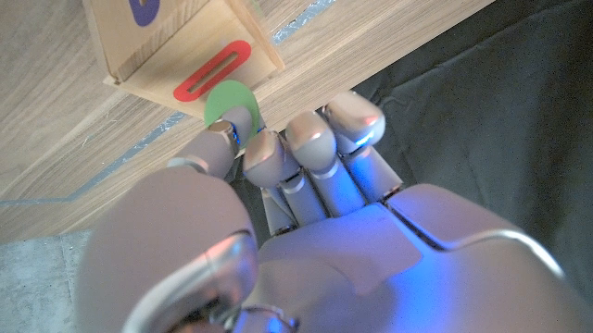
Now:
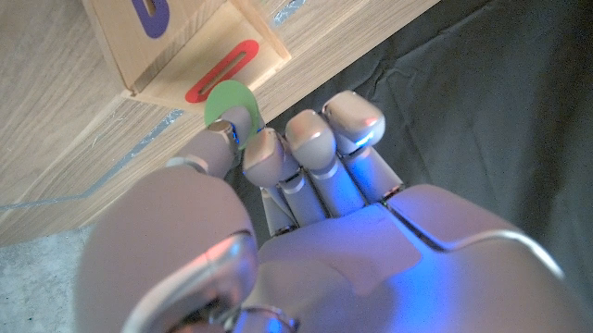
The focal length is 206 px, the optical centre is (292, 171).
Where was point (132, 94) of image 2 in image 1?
[116, 82]
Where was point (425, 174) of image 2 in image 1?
hidden
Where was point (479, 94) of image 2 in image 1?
[474, 126]
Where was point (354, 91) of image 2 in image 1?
hidden
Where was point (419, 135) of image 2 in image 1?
[415, 162]
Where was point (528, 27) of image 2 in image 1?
[519, 66]
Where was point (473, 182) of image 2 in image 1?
hidden
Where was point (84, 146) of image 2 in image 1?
[74, 145]
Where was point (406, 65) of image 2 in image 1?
[402, 94]
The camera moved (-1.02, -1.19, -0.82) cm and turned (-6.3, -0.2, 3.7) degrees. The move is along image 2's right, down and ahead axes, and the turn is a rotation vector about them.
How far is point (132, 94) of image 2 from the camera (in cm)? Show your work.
In image 1: (116, 82)
Lens distortion: small, but non-square pixels can throw off triangulation
Depth by eye ≈ 12.5 cm
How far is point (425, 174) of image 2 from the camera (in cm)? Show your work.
In image 1: hidden, so can't triangulate
Depth by eye ≈ 44.4 cm
